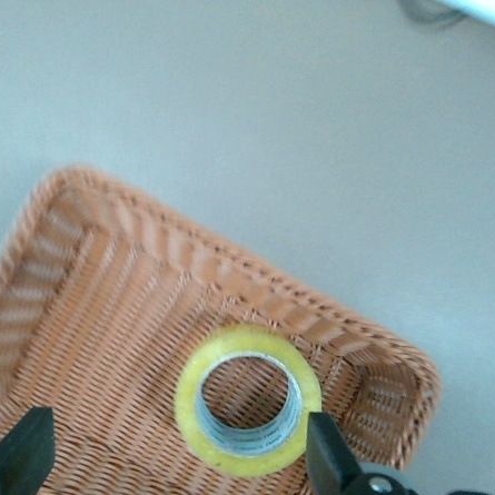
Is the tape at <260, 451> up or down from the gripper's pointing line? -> down
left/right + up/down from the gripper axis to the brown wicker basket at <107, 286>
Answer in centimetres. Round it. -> left 8 cm, then up 3 cm
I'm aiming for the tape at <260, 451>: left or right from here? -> right
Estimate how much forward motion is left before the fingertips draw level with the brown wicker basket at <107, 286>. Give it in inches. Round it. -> 8 in
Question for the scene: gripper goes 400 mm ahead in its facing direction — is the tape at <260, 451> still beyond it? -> no
